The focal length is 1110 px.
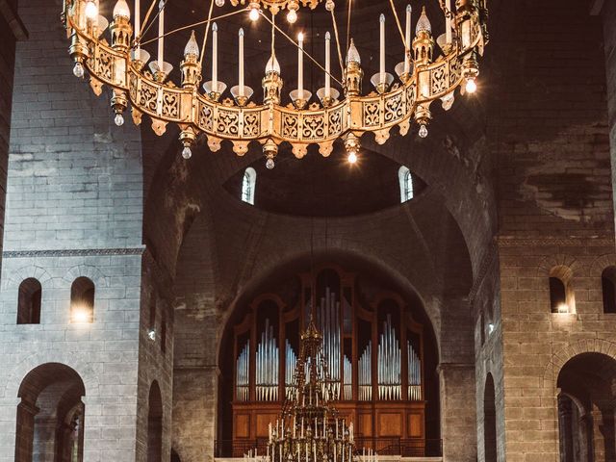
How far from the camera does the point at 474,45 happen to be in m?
9.38

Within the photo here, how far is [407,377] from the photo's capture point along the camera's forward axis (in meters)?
29.5

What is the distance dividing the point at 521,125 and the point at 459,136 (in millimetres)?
1544

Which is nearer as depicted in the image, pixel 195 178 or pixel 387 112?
pixel 387 112

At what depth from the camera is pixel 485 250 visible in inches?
830

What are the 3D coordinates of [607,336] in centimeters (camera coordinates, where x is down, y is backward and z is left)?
(183, -1933, -522)

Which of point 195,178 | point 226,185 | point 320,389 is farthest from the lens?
point 226,185

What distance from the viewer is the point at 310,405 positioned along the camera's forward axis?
61.2ft

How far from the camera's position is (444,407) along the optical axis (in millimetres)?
27547

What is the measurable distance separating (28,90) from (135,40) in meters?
10.4

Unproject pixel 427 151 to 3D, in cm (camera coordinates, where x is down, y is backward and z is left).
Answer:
(-162, -2259, -244)

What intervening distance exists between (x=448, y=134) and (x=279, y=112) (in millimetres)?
11128

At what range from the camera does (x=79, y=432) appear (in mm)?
27594

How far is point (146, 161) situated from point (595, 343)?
8.70 metres

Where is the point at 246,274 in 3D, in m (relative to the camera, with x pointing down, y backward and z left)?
(1.16, -29.34, 1.62)

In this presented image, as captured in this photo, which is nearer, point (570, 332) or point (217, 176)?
point (570, 332)

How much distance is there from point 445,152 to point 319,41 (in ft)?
10.8

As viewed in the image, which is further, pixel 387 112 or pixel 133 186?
pixel 133 186

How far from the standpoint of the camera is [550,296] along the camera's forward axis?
20125 millimetres

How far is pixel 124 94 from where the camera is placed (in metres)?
9.95

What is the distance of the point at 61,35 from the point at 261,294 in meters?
12.7

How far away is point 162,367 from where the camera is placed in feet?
73.1

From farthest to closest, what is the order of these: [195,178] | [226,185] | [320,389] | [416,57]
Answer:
[226,185] > [195,178] > [320,389] > [416,57]
